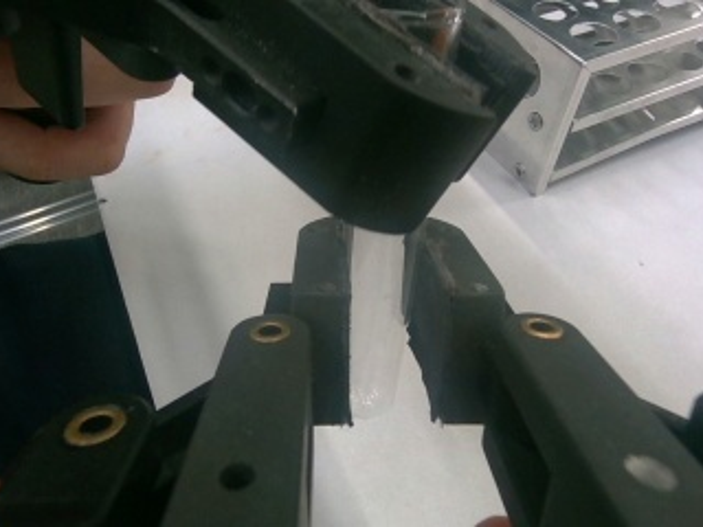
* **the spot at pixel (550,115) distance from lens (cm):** 21.2
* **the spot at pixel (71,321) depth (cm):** 25.1
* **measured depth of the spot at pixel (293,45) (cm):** 6.2
